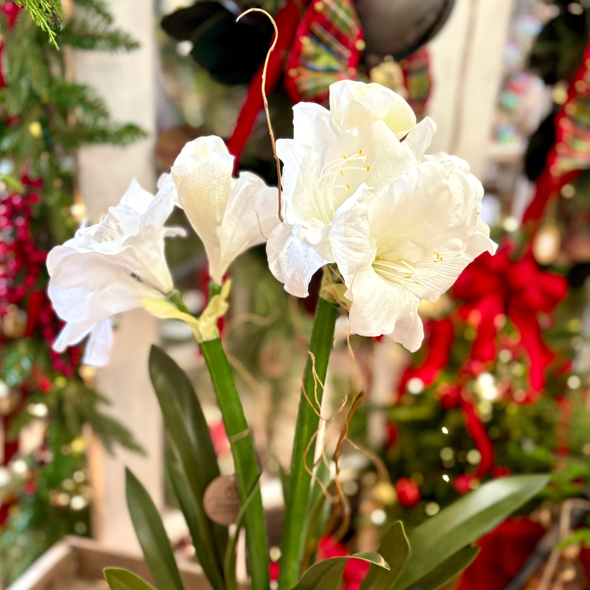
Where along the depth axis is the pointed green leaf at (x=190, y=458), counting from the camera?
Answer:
about 26.7 in
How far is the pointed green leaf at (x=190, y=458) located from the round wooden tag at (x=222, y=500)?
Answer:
about 1.8 in
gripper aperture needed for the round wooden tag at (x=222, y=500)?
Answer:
about 1.2 in
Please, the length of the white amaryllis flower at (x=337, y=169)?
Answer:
about 6.0 in
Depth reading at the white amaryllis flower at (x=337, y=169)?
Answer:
about 22.1 in
